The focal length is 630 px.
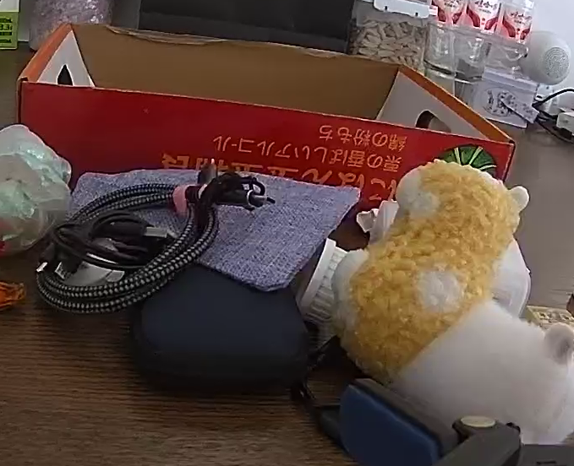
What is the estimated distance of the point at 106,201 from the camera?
0.31 metres

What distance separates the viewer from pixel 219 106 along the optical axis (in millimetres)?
362

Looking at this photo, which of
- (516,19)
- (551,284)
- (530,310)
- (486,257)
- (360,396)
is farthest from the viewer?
(516,19)

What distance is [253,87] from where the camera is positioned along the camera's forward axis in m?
0.59

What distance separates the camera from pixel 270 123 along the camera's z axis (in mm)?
374

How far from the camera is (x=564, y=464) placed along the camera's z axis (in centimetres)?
9.5

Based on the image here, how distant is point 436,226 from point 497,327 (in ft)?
0.16

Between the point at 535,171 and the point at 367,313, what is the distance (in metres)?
0.47

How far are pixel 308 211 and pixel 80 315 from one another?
0.394 feet

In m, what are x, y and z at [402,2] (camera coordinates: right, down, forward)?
(0.155, -0.282, 0.747)

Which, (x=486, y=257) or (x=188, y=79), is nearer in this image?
(x=486, y=257)

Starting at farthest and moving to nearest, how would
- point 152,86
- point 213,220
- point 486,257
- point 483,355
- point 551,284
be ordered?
point 152,86 → point 551,284 → point 213,220 → point 486,257 → point 483,355

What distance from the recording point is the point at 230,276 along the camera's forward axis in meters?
0.27

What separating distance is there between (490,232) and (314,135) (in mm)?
153

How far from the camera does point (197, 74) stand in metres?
0.58

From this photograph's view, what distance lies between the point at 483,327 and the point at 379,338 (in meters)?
0.04

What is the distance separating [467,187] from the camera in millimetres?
265

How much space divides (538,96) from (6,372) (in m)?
0.89

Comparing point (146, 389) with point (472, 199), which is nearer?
point (146, 389)

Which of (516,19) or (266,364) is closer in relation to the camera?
(266,364)

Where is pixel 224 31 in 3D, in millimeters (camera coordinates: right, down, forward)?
(-68, -240, 727)

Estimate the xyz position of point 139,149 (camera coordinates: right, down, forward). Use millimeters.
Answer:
(-87, -50, 366)

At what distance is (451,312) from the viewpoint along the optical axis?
24.1 centimetres
